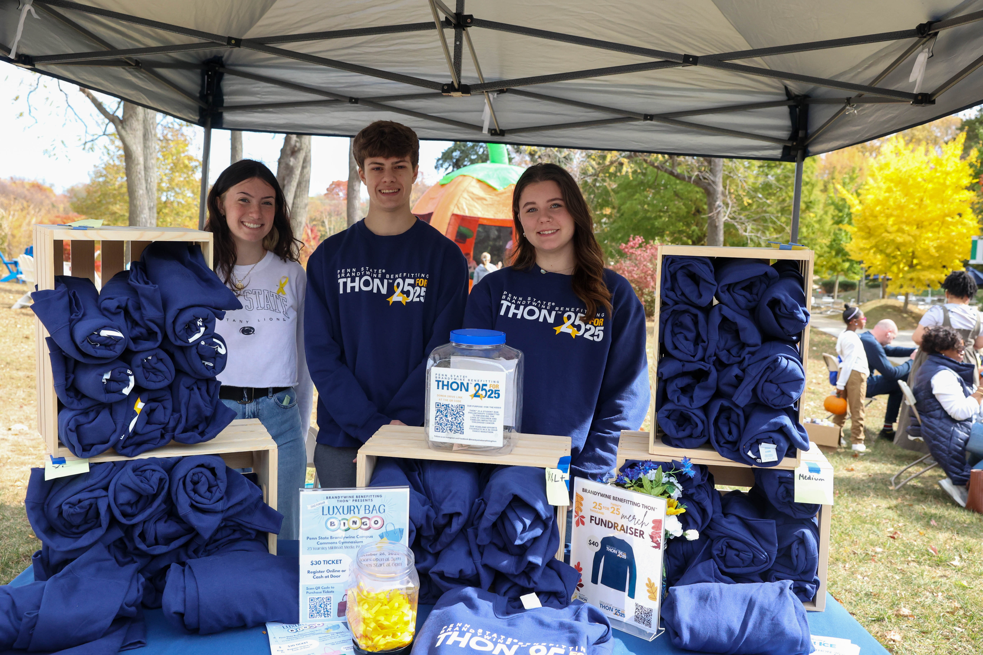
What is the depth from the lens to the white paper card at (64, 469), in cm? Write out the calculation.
Edges: (44, 470), (89, 468)
Real span across the line of sight ≈ 10.6 cm
Span in pixels = sqrt((89 - 44)^2 + (470 - 468)^2) = 45 px
Focal length ≈ 670 px
Depth = focal length * real span / span in pixels = 670 * 10.6 / 45 = 157.8 cm
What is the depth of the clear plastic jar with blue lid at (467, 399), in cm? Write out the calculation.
Edges: (474, 328), (474, 452)
Real span across the line of sight ≈ 30.2 cm
Span in pixels = 452 - 328 = 124 px
Depth = focal length * real span / span in pixels = 670 * 30.2 / 124 = 163.2 cm
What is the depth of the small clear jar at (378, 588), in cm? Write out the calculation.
Edges: (384, 538), (380, 652)
Real span across the line of sight ≈ 23.7 cm
Span in pixels = sqrt((384 - 380)^2 + (652 - 538)^2) = 114 px
Depth = focal length * real span / span in pixels = 670 * 23.7 / 114 = 139.3 cm
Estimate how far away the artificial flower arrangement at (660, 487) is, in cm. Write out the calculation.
Edges: (617, 475), (694, 475)
Real span across the line of sight ≈ 19.8 cm
Span in pixels = 694 - 617 = 77 px
Depth = focal length * real span / span in pixels = 670 * 19.8 / 77 = 172.3 cm
